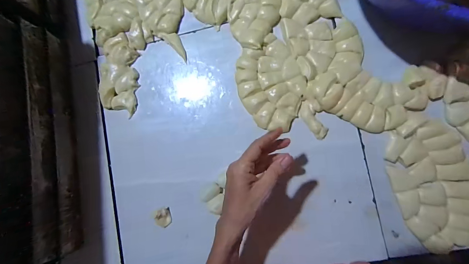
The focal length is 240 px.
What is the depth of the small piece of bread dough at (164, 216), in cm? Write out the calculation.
Edges: (164, 207), (164, 227)
True size ≈ 4.0 cm
Size in pixels = 227 - 207 = 20 px
Depth = focal length · true size / size in pixels = 240 · 4.0 / 20 = 48.0 cm
